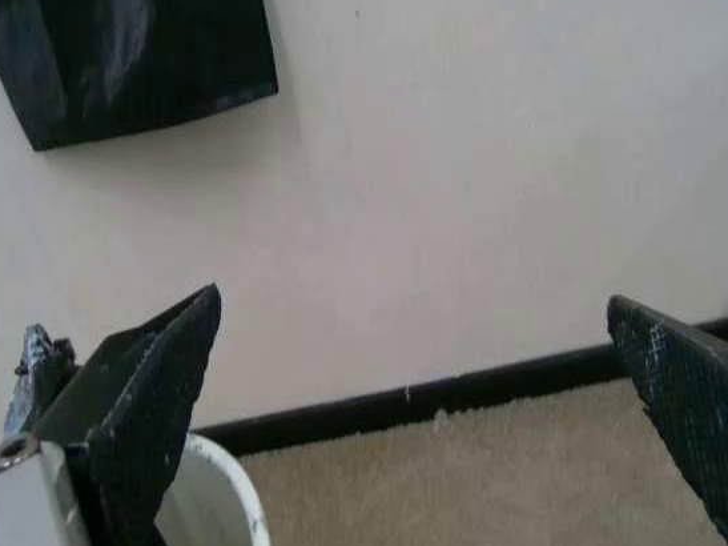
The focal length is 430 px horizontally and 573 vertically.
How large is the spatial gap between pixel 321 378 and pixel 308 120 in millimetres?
289

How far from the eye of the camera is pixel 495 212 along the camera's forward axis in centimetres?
55.1

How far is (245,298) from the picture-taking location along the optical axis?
0.591 metres

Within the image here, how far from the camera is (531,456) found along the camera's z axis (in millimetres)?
595

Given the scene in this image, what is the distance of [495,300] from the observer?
0.602 meters

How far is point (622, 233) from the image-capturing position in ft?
1.864

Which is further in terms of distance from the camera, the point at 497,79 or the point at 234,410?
the point at 234,410

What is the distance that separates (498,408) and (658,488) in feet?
0.697

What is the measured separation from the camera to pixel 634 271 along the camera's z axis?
0.592 metres

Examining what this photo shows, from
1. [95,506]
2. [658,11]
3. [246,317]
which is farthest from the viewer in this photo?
[246,317]

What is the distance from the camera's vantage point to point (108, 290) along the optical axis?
22.88 inches

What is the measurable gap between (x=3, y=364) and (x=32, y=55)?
0.369 m

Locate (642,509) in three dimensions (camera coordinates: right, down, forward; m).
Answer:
(0.339, 0.216, 0.518)

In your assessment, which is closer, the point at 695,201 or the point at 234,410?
the point at 695,201

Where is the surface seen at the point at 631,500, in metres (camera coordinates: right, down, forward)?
(0.332, 0.211, 0.527)

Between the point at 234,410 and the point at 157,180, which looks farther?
the point at 234,410

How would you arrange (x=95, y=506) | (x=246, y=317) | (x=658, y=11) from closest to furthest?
(x=95, y=506)
(x=658, y=11)
(x=246, y=317)

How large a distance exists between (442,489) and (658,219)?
0.390 meters

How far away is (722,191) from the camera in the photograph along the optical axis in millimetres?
550

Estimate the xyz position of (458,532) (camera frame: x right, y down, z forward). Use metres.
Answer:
(0.120, 0.247, 0.542)

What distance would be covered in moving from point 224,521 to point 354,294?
0.308 m

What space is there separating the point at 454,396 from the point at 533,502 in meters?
0.157

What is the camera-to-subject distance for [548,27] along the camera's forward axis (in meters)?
0.470
